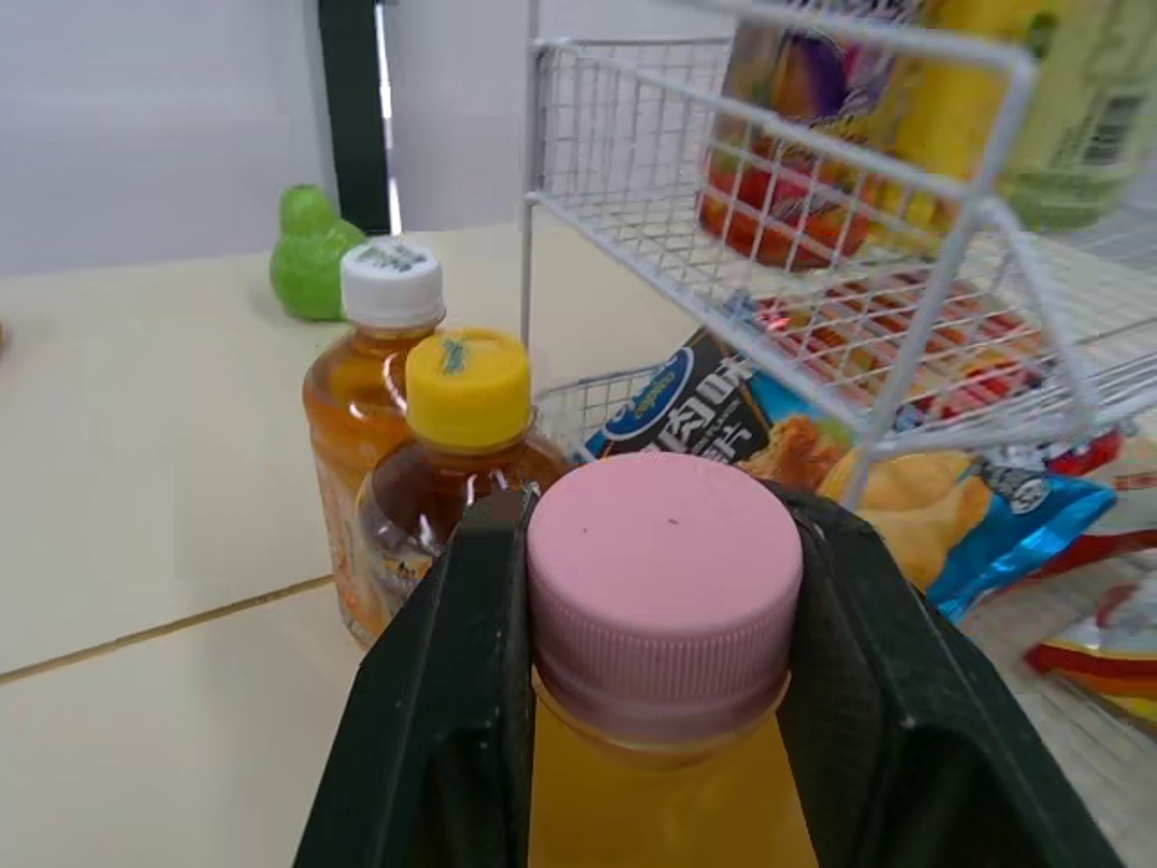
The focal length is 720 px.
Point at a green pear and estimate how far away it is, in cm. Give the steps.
Location: (315, 239)
Endpoints: (306, 319), (327, 199)
Apparent size = sqrt((327 - 306)^2 + (319 - 199)^2) = 122 px
True size: about 8.1 cm
Depth = focal length * true size / apparent size = 720 * 8.1 / 122 = 47.8 cm
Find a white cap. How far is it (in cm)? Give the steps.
Location: (391, 279)
Endpoints: (342, 283), (440, 283)
Apparent size = 440 - 342 = 98 px
True size: about 2.7 cm
Depth = focal length * true size / apparent size = 720 * 2.7 / 98 = 19.8 cm
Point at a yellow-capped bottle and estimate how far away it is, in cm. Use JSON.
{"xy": [476, 447], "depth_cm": 16.8}
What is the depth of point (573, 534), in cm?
8.0
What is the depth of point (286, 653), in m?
0.276
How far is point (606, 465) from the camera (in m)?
0.093
